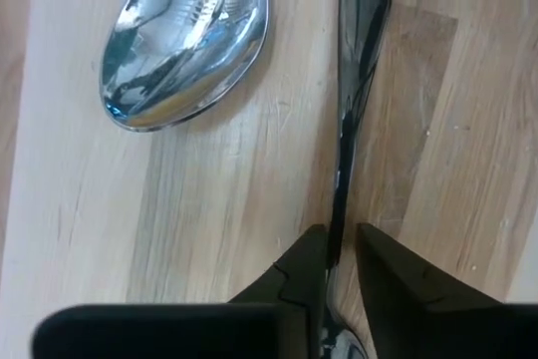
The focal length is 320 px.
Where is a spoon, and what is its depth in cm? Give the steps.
Location: (183, 48)
Edge pixels: (103, 65), (250, 65)
Apparent size = 250 - 103 = 147 px
True size ≈ 3.7 cm
Depth = focal length × true size / apparent size = 320 × 3.7 / 147 = 8.1 cm
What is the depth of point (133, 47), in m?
0.08
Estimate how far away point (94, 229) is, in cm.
10.2
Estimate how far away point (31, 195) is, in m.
0.10
